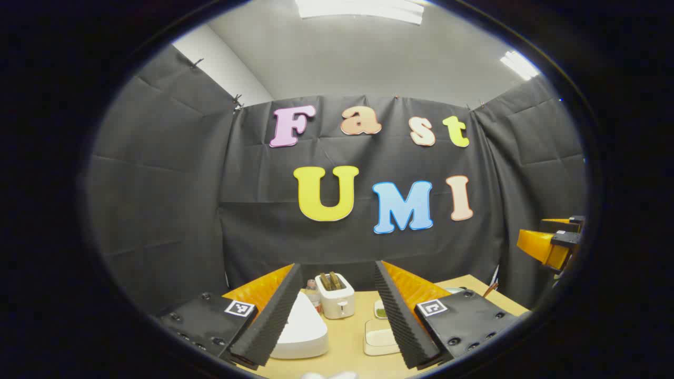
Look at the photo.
does the small bottle at <313, 291> sit further than 100 cm away from the lens
a. No
b. Yes
a.

does the surface at <434, 186> sit further than 200 cm away from the lens
a. Yes
b. No
b.

does the toaster at <337, 295> sit further than 80 cm away from the lens
a. No
b. Yes
a.

does the surface at <383, 116> sit further than 50 cm away from the lens
a. Yes
b. No
a.

